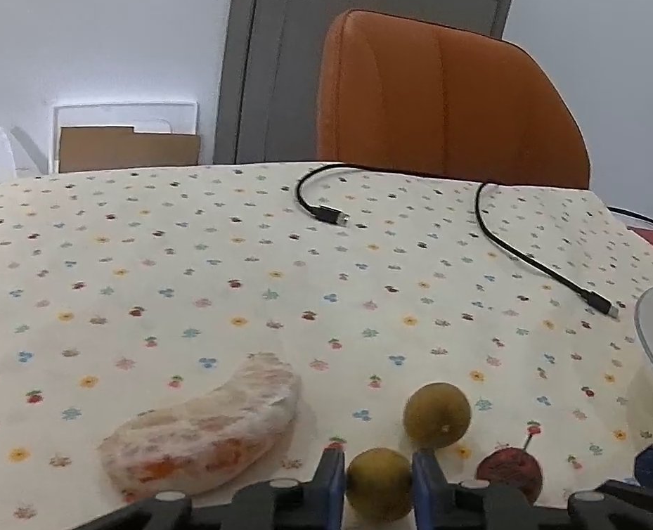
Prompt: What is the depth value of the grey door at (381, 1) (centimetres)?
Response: 150.0 centimetres.

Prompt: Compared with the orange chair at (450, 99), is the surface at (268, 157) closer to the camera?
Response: No.

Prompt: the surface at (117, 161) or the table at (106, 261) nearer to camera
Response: The table at (106, 261).

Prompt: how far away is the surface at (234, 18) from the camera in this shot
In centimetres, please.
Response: 143.6 centimetres.

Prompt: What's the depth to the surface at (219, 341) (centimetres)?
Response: 24.3 centimetres.

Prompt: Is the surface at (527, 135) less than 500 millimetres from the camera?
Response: No.

